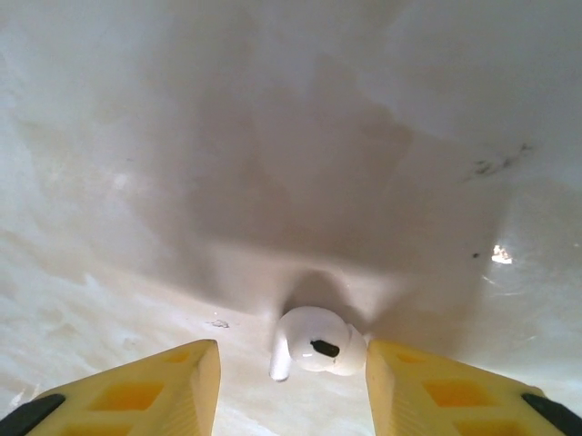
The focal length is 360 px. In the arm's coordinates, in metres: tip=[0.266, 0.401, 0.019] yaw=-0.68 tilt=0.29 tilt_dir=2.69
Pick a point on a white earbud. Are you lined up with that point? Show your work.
White earbud: pixel (318, 345)
Where the gripper would land: (293, 356)
Gap right in the image ≈ 0.007 m
Gap up in the image ≈ 0.007 m
Image right, in the arm's axes = (cos(yaw), sin(yaw)) = (cos(-0.68), sin(-0.68)) = (0.778, -0.629)
Image up, in the arm's axes = (-sin(yaw), cos(yaw)) = (0.629, 0.778)
Move = gap right × image right + gap up × image up = 0.007 × (0.778, -0.629) + 0.007 × (0.629, 0.778) = (0.010, 0.001) m
New position = tip + move = (0.266, 0.401) + (0.010, 0.001) = (0.276, 0.402) m
Length of the move = √(0.010² + 0.001²) = 0.010 m
Lined up (within 0.02 m)? 0.010 < 0.02, so yes
